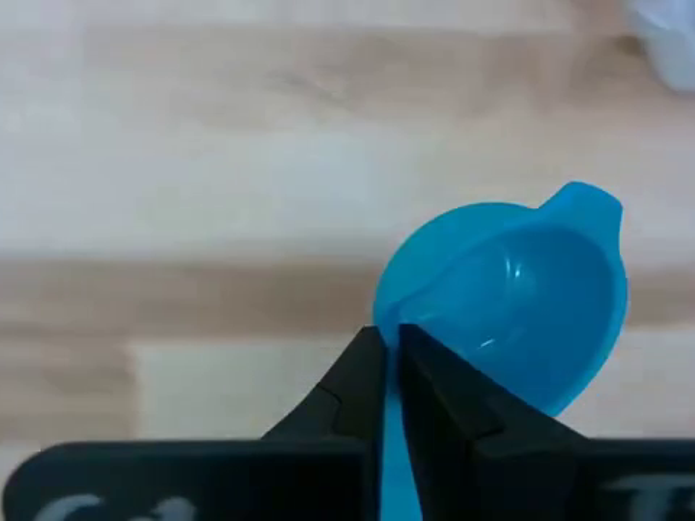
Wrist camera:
**Question:** is the spot at column 267, row 316 closer than 10 cm to the camera
**Answer:** Nope.

**Question:** is the spot at column 78, row 362 closer than 8.1 cm to the camera
**Answer:** Nope.

**Question:** is the spot at column 349, row 284 closer than 34 cm to the camera
**Answer:** Yep.

**Question:** is the spot at column 67, row 29 closer than 30 cm to the camera
**Answer:** Yep.

